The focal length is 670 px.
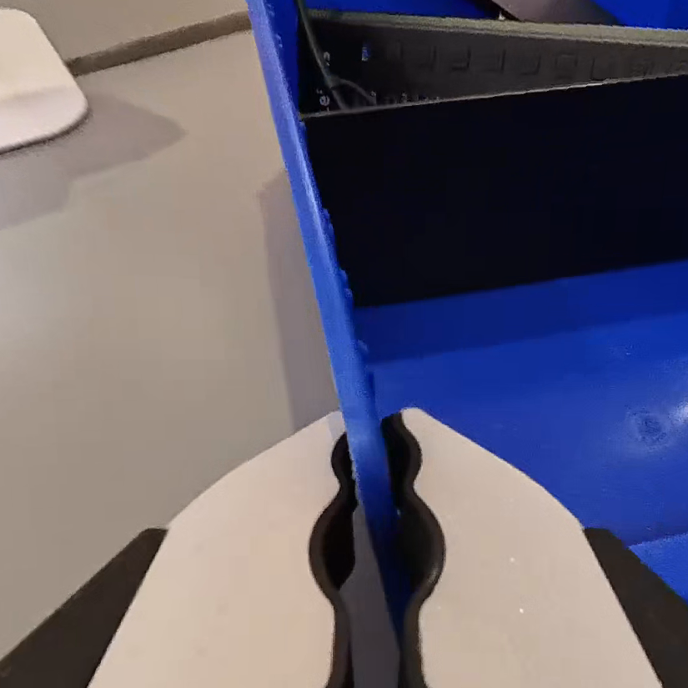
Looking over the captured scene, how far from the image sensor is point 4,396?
257 mm

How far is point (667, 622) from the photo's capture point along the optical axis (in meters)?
0.072

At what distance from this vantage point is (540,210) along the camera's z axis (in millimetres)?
237

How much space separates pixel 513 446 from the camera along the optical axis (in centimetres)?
21.1

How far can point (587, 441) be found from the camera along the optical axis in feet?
0.689

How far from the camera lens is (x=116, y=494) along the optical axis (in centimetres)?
22.2

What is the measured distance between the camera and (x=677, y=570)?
4.87 inches

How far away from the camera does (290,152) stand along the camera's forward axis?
16.0 cm
